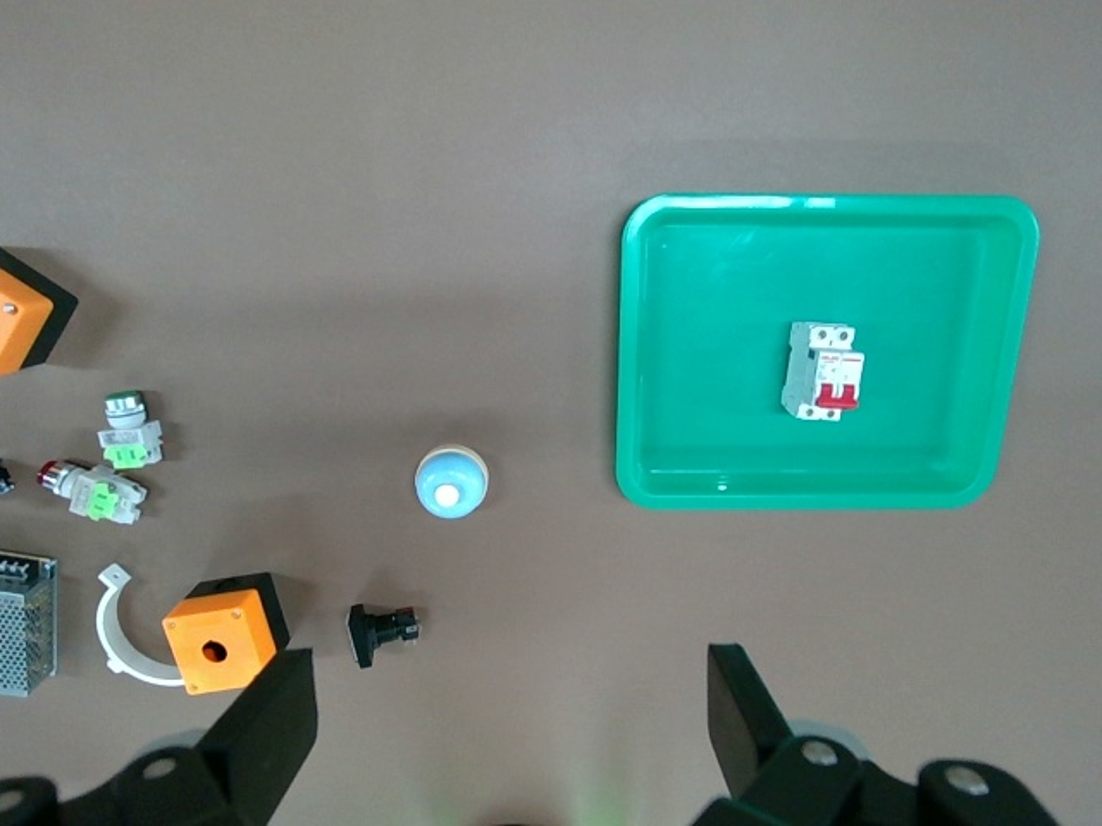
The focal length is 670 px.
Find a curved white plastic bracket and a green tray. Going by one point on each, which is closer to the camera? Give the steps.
Curved white plastic bracket: at (124, 658), depth ≈ 63.2 cm
Green tray: at (927, 274), depth ≈ 56.0 cm
Compare the depths: 56.0 < 63.2
Closer: green tray
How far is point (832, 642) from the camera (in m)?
0.657
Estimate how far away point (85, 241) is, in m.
0.545
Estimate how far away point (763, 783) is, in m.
0.098
